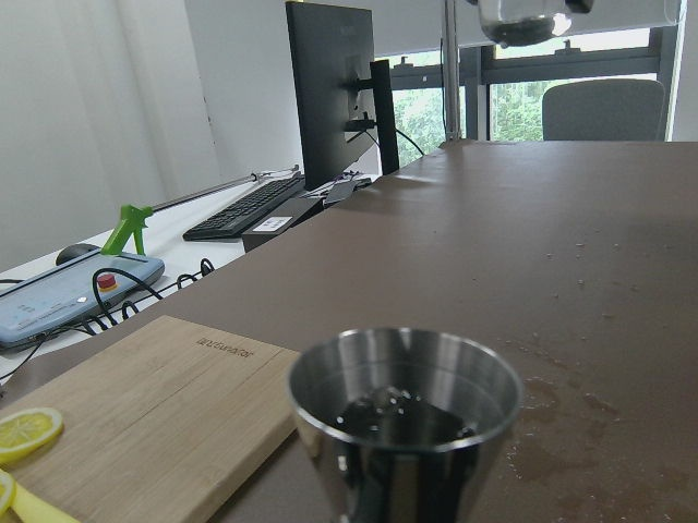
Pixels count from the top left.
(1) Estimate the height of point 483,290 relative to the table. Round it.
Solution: 0 in
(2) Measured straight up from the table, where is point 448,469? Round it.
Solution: 7 in
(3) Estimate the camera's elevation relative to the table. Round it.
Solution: 11 in
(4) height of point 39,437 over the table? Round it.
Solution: 1 in
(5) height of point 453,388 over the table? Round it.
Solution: 6 in
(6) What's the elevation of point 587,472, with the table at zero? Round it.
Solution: 0 in
